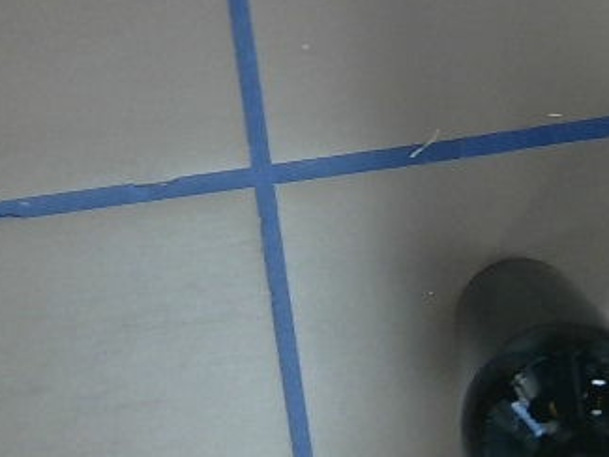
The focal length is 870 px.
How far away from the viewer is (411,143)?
16.45 inches

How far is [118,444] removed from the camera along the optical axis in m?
0.459

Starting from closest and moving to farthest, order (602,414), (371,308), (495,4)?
(602,414) < (495,4) < (371,308)

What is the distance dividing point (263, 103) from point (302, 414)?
0.157 meters

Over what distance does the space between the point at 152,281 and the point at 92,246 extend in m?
0.034

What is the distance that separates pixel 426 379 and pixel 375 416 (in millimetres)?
32

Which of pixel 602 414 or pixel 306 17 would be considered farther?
pixel 306 17

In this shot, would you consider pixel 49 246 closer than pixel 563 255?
No

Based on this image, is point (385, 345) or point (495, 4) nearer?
point (495, 4)

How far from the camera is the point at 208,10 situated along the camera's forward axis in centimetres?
42.3

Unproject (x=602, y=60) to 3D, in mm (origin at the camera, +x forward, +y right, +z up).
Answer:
(400, 142, 80)

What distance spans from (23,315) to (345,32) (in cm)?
21.4

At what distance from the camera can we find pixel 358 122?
42.0 centimetres

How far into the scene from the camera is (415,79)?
1.357 feet

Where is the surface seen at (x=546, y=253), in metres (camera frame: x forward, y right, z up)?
(0.416, 0.118, -0.013)

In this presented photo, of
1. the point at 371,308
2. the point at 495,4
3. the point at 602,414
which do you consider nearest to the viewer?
the point at 602,414

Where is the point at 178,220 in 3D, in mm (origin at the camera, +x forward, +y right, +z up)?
(439, -61, 4)

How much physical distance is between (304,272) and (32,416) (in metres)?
0.157

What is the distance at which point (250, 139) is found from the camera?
0.428m

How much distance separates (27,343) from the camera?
458 mm

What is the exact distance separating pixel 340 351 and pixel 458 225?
0.283 feet

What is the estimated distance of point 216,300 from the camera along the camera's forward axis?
1.449 ft

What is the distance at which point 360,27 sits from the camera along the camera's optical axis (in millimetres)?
414
